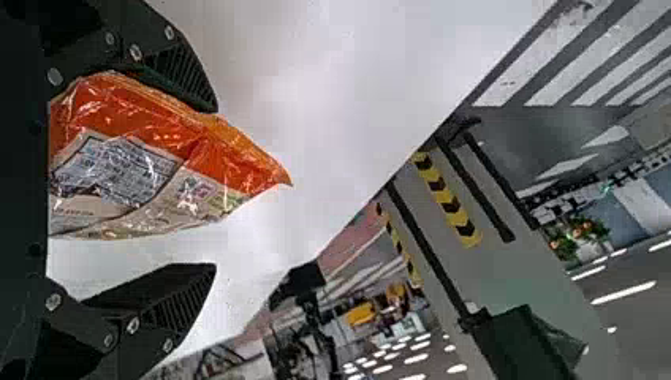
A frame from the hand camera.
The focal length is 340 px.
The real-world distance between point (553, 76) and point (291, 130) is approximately 2.8 meters.
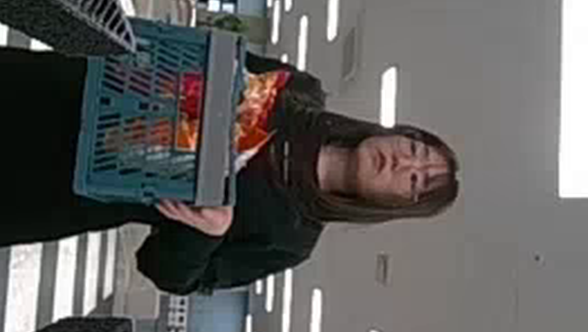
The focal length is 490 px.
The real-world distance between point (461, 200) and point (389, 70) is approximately 1.9 meters.
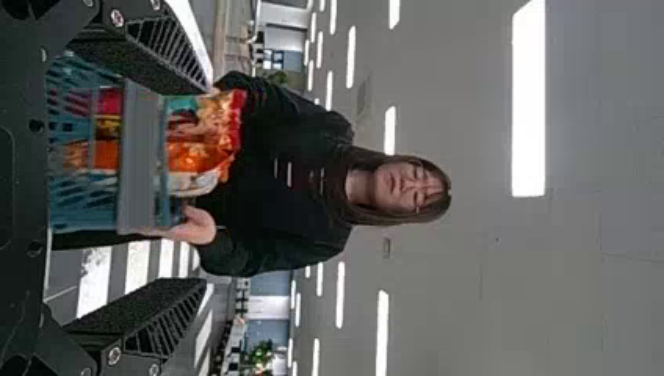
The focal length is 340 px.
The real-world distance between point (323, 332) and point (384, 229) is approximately 4.5 meters.
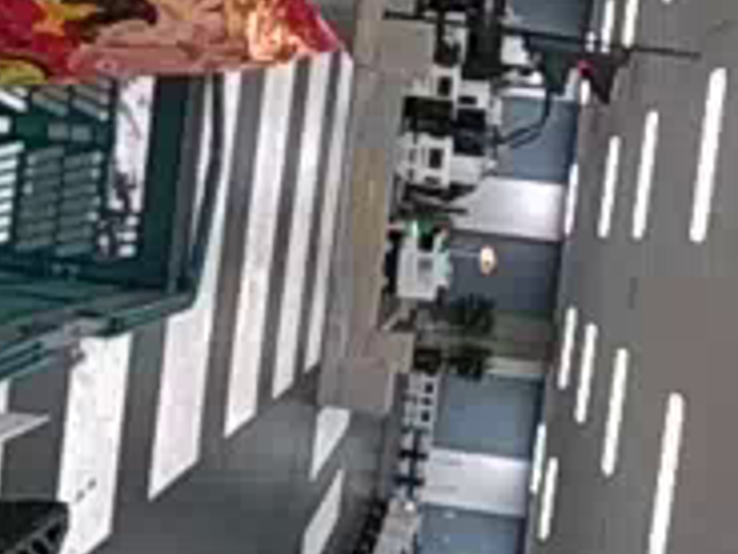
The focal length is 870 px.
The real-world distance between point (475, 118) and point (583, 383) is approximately 3.8 meters.
